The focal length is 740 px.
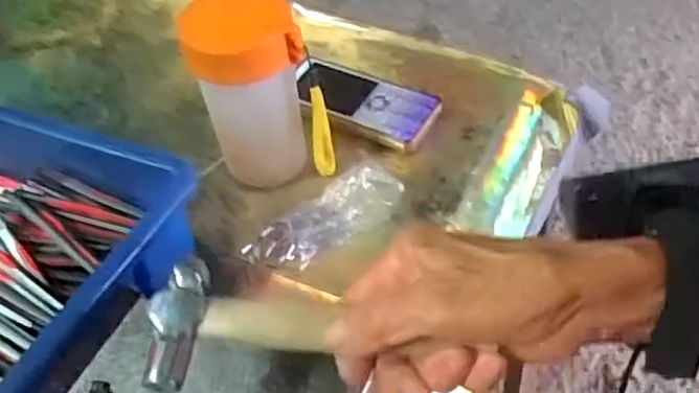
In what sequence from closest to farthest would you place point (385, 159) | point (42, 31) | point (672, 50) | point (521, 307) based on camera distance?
point (521, 307) → point (385, 159) → point (42, 31) → point (672, 50)

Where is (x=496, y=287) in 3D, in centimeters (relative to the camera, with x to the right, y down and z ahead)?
(5.6, 3.5, 27.9)

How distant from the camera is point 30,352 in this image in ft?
1.304

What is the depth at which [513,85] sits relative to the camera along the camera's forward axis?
1.922 feet

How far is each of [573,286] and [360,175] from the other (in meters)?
0.247

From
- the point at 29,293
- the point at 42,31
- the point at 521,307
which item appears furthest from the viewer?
the point at 42,31

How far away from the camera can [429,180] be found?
1.730 ft

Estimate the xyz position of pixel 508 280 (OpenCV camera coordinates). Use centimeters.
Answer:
(6.0, 3.2, 28.0)

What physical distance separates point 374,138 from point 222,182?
116 mm

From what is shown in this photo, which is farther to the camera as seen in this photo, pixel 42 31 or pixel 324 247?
pixel 42 31

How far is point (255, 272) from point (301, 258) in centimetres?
3.1

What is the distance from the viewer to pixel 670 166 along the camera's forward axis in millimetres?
330

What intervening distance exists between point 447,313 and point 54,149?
0.323 metres

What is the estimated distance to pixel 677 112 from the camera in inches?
51.70

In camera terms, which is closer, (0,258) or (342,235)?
(0,258)

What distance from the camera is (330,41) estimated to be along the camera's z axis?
633 mm

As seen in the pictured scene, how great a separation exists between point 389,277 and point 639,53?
1.283m

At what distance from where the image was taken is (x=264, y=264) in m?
0.492

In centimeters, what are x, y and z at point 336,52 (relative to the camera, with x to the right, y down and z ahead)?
(-1.1, -12.4, 63.4)

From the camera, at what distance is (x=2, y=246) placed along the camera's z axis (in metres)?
0.435

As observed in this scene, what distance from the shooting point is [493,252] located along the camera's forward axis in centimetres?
29.0

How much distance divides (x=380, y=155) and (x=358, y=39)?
13.4 centimetres
